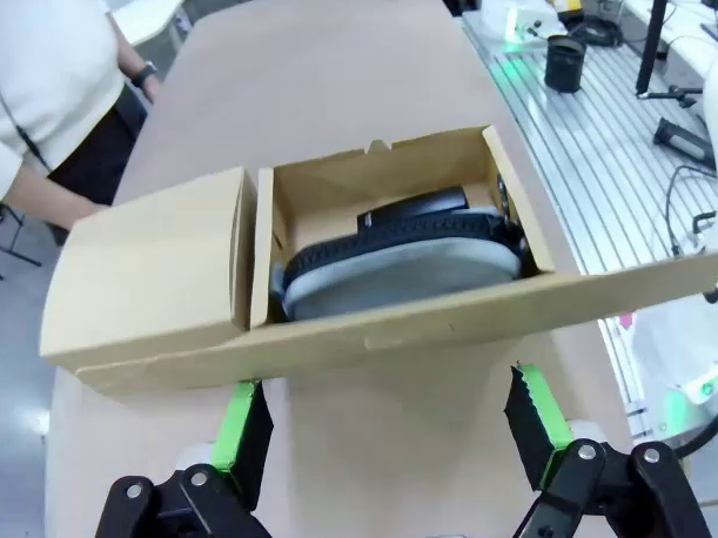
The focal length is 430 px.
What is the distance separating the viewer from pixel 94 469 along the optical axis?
0.36 meters

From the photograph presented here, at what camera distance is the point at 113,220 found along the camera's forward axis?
0.43m

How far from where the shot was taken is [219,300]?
34.2 centimetres

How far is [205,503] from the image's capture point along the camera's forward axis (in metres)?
0.08

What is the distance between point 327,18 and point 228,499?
906 mm

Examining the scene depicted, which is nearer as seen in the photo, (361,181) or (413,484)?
(413,484)

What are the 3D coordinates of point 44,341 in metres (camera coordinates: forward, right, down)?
(0.353, -0.327, 0.073)

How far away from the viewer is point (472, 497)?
30.6cm

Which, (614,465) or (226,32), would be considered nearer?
(614,465)

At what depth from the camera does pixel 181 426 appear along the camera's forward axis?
378 millimetres

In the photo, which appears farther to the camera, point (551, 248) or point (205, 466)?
point (551, 248)

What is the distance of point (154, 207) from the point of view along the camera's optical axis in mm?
420

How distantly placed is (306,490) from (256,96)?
591 millimetres

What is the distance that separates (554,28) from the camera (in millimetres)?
803

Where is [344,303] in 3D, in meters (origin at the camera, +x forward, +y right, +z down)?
(0.347, -0.012, 0.028)

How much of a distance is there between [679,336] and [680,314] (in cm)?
3.6

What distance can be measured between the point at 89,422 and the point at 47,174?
474mm

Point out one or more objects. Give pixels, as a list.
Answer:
- box (376,330)
